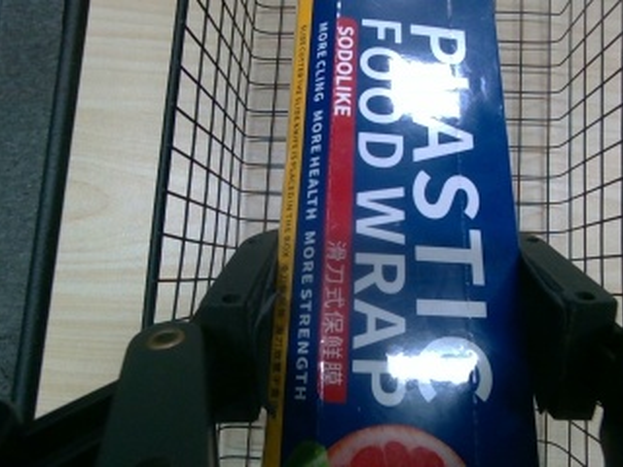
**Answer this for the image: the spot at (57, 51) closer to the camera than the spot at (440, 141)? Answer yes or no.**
No

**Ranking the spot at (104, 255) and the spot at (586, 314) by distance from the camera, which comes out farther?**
The spot at (104, 255)

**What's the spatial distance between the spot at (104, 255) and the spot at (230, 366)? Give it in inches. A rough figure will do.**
6 inches

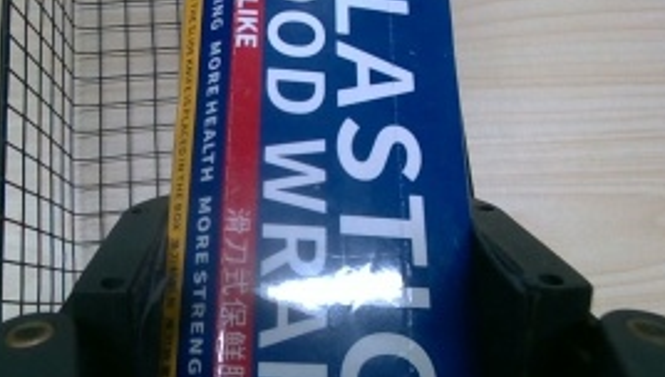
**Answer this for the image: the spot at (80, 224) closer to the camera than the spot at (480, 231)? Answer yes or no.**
No

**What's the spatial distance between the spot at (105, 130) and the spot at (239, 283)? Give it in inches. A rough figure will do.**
8 inches

